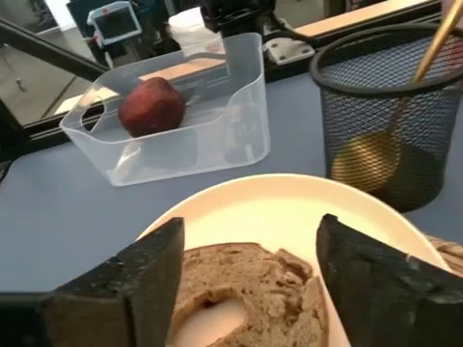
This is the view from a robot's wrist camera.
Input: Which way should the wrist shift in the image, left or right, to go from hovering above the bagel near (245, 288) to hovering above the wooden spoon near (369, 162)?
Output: right
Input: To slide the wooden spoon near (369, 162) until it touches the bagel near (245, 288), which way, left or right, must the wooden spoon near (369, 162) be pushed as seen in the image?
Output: left
